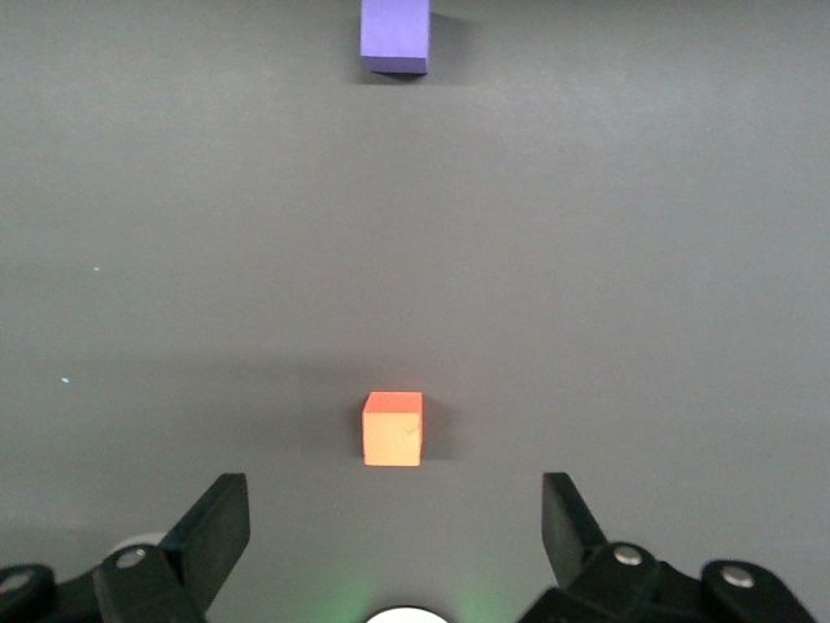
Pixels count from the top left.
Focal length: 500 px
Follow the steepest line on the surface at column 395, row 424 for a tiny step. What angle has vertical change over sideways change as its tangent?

3°

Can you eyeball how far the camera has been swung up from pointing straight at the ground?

12°

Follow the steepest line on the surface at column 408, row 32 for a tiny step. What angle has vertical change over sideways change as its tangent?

2°

